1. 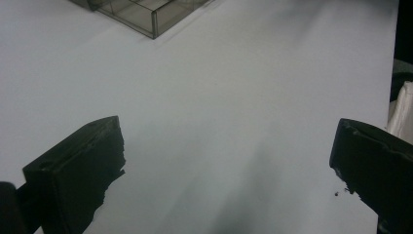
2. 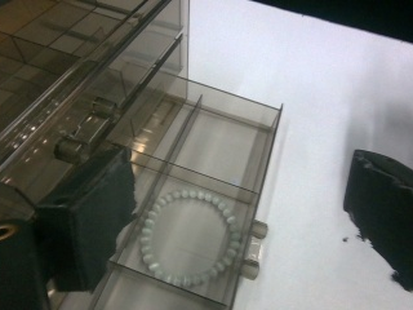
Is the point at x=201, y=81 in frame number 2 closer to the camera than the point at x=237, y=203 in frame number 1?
No.

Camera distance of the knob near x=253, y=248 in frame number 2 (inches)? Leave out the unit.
7.2

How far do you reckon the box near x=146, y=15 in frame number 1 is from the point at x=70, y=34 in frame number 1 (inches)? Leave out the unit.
3.3

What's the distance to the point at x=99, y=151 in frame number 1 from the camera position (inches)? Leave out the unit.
2.8

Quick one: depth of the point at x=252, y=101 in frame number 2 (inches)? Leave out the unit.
8.7

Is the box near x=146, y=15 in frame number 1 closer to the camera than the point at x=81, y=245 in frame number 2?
No.

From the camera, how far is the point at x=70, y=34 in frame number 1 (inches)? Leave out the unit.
8.8

